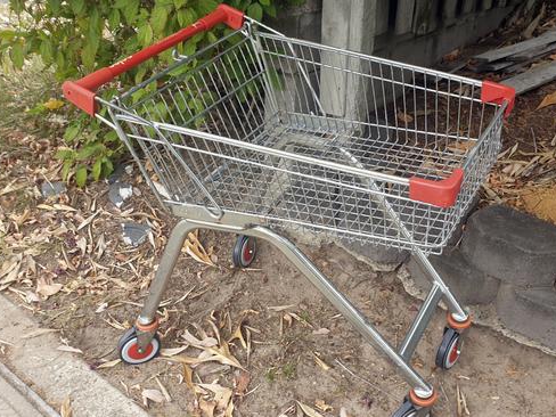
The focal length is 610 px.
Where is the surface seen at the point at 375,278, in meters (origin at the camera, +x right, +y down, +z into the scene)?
(0.47, 0.34, 2.92)

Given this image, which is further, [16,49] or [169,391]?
[16,49]

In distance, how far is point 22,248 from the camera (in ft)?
10.8

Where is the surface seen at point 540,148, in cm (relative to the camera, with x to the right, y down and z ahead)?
(138, -31, 314)

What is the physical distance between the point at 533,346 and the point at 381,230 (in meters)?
0.85

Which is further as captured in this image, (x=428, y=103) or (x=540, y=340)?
(x=428, y=103)

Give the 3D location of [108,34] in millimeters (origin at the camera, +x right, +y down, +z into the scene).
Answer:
(-1283, -1320, 4675)

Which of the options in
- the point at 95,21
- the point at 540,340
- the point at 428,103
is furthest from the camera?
the point at 428,103

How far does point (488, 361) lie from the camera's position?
2.59m

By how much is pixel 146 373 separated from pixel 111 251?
2.84 ft

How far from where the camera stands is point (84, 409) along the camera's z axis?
2464mm

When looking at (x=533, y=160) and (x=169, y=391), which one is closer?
(x=169, y=391)

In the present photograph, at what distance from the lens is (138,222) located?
340cm

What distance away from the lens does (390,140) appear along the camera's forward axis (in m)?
3.35

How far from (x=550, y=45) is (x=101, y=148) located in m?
3.25

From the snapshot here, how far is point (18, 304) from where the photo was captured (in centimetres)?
300

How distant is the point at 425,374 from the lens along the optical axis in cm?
256

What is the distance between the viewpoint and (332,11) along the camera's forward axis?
285cm

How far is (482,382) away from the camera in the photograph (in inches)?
99.0

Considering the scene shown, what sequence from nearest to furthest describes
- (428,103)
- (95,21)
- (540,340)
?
1. (540,340)
2. (95,21)
3. (428,103)

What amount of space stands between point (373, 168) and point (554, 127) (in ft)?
4.58

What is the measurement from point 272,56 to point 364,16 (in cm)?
51

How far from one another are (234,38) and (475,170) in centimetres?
135
